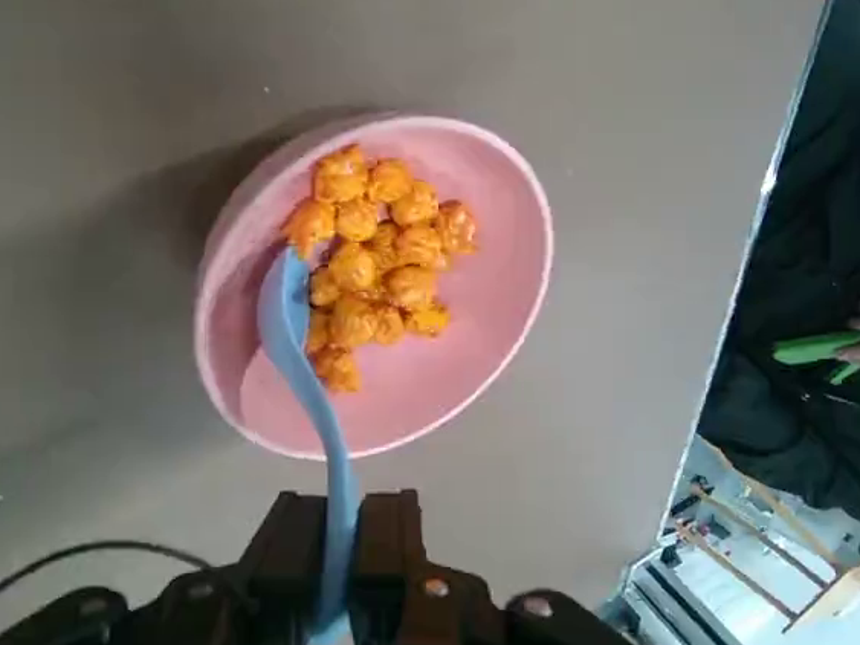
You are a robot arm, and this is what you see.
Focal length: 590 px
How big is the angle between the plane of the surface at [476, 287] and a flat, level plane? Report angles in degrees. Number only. 61
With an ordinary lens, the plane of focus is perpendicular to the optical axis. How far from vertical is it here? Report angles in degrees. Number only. 42
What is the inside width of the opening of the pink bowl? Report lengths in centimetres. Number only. 12.7
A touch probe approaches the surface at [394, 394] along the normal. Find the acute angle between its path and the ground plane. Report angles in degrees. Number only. 12
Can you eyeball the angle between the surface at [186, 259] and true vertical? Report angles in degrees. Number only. 90
